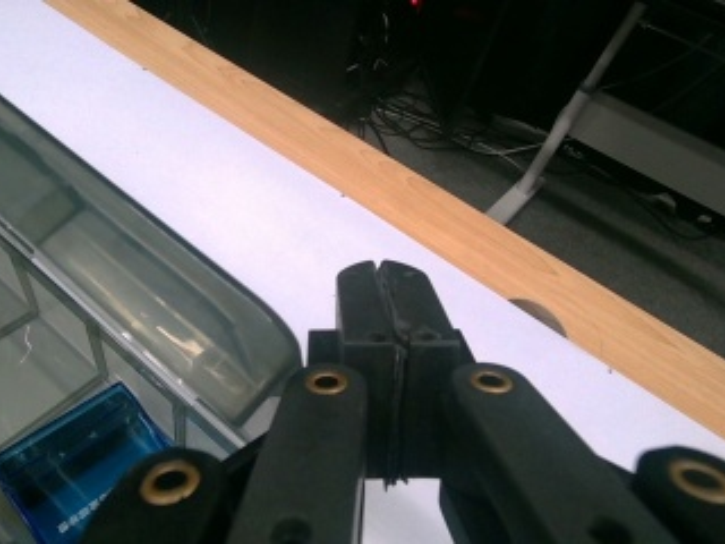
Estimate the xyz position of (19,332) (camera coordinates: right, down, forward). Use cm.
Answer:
(-15.5, 2.7, 21.3)

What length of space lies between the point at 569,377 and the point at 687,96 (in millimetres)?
1611

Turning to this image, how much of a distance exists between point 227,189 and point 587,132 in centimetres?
144.3

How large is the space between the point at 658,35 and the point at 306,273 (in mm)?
1518

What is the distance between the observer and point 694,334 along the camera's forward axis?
1435 mm

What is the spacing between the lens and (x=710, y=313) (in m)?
1.52

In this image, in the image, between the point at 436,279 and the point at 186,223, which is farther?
the point at 436,279

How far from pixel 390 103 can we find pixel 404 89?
0.15 meters

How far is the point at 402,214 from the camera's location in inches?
14.99

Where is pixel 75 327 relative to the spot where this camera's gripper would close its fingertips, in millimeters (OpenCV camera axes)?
(-130, 18, 100)

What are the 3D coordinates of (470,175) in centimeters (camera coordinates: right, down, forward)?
(35.9, -32.4, 168.0)

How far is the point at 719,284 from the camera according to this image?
1637mm

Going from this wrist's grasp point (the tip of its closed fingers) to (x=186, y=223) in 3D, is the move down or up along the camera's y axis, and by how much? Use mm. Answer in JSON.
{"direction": "up", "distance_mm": 36}

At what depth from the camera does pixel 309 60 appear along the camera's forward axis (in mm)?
1436

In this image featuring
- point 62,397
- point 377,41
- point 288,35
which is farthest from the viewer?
point 377,41

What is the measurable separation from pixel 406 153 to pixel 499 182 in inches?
13.01

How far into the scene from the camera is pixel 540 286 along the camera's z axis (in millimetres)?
365

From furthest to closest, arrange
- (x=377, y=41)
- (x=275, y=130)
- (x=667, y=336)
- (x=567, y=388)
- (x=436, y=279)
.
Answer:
(x=377, y=41), (x=275, y=130), (x=667, y=336), (x=436, y=279), (x=567, y=388)

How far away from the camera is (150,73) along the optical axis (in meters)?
0.38

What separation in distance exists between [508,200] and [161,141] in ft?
4.64

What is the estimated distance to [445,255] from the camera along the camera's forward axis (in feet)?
1.19

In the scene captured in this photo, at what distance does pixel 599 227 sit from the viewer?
65.82 inches

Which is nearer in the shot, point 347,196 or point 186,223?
point 186,223

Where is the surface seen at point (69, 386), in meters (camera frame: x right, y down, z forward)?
(-0.126, 0.049, 0.204)

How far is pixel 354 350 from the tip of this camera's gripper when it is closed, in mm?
34

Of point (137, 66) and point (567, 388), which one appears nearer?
point (567, 388)

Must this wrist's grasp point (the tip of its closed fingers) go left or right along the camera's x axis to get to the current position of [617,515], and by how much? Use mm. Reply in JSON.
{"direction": "right", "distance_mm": 22}
